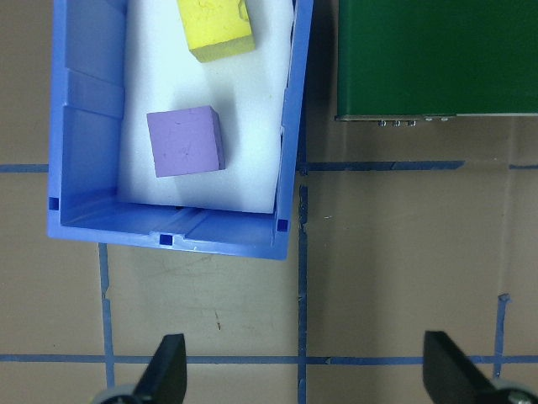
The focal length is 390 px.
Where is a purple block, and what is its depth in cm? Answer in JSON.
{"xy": [183, 135], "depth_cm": 35.6}
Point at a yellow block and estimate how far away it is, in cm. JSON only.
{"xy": [215, 24], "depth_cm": 34.4}
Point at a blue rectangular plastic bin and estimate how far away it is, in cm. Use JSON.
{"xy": [87, 212], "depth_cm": 36.4}
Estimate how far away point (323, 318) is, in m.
0.47
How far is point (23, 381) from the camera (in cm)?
50.0
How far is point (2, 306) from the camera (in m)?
0.49
